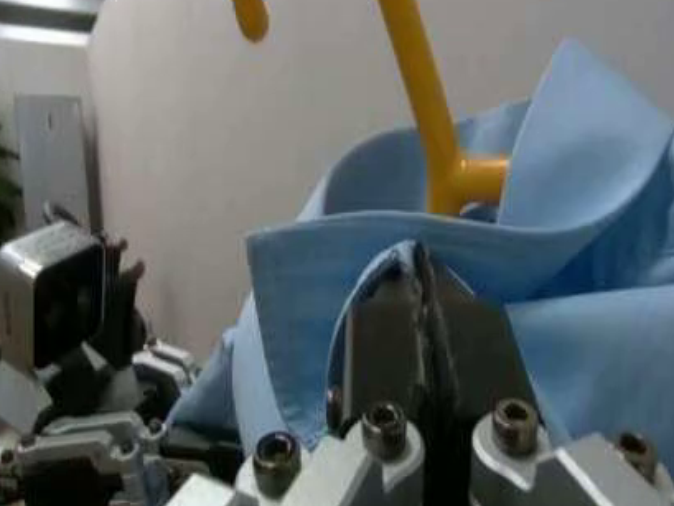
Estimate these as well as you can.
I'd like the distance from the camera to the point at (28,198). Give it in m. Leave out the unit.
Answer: 3.528
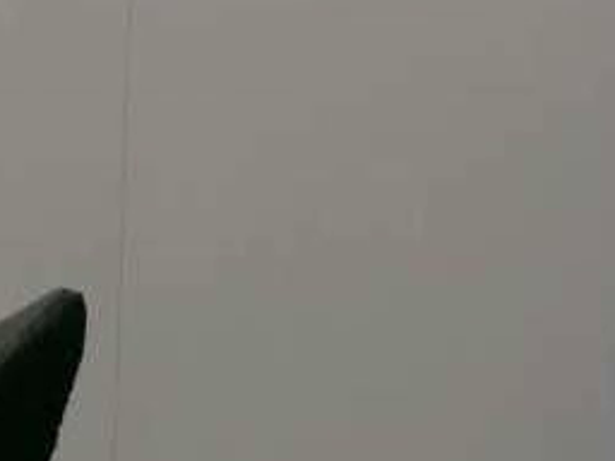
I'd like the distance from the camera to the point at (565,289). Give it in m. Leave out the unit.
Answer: 0.703
